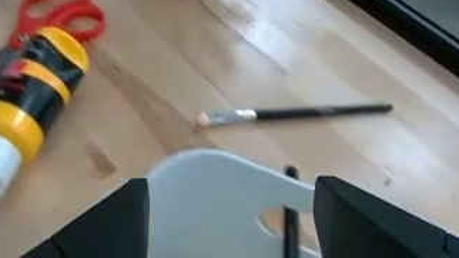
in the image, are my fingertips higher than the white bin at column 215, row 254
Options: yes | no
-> yes
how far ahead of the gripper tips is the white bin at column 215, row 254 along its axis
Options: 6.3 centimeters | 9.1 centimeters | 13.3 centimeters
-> 6.3 centimeters
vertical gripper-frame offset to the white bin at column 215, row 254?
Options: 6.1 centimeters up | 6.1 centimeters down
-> 6.1 centimeters down
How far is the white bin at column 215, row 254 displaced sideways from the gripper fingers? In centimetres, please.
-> 0.4 centimeters to the left
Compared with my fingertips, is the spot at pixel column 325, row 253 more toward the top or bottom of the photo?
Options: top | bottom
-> bottom
